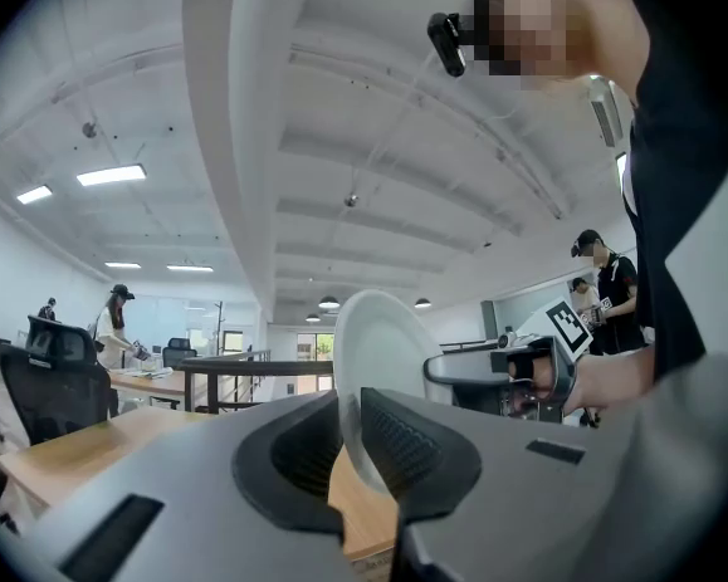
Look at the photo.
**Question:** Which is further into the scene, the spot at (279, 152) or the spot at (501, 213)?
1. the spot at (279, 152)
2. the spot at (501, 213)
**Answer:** 2.

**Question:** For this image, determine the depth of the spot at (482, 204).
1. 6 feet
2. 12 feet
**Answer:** 2.

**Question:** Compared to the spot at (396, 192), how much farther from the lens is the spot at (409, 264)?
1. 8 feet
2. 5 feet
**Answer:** 1.

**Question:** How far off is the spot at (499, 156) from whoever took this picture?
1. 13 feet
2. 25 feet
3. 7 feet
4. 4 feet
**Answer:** 3.

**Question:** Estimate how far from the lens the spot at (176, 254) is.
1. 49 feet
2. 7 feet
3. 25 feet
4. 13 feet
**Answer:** 4.

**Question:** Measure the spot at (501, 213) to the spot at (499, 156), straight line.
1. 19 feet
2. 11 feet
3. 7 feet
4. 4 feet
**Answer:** 3.

